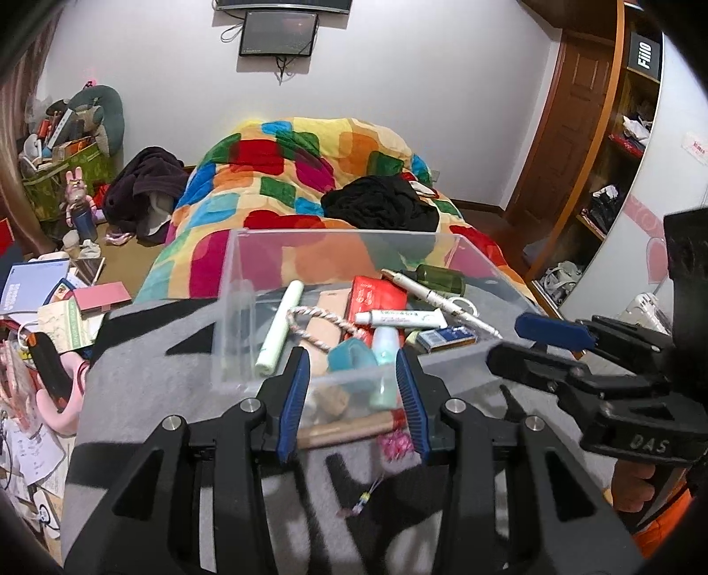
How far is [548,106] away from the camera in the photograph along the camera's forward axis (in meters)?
1.42

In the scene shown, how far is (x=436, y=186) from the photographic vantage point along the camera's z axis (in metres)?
2.02

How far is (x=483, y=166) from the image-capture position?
1957 millimetres

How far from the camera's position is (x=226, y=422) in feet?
0.22

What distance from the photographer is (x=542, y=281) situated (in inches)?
52.75

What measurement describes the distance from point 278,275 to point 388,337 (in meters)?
0.12

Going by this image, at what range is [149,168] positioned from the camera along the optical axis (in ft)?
2.03

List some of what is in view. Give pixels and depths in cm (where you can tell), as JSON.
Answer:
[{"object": "clear box", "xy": [234, 309]}, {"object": "blue tape", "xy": [349, 356], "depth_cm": 18.2}]

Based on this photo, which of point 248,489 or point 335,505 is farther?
point 335,505

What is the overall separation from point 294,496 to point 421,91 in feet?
6.41

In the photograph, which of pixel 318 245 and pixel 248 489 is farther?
pixel 318 245

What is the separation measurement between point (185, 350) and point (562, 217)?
158.1 cm

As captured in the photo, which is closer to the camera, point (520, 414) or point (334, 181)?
point (520, 414)

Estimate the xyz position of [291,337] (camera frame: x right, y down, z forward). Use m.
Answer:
(-0.055, 0.046, 0.233)

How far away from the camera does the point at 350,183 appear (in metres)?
0.76

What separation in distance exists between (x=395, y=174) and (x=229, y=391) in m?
0.90

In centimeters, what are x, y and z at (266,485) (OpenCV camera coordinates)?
(-5.6, 12.7, 13.2)

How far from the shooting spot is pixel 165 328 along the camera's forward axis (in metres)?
0.21
